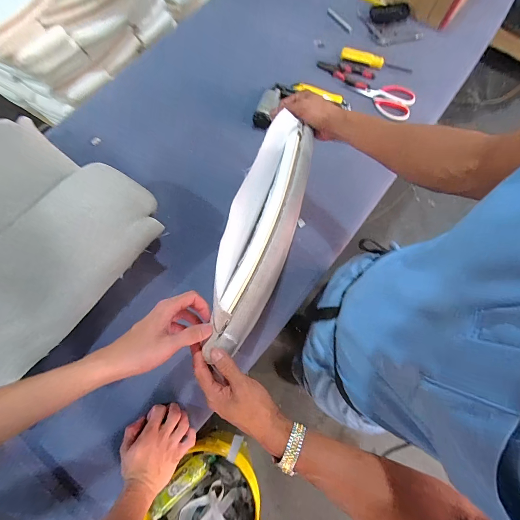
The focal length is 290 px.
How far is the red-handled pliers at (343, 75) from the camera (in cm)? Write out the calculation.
Opposite edges: (316, 63), (369, 87)
True span across the line of sight ≈ 15.6 cm
Span in pixels = √((369 - 316)² + (87 - 63)²) = 58 px
Distance = focal length × true span / span in pixels = 290 × 15.6 / 58 = 78.0 cm
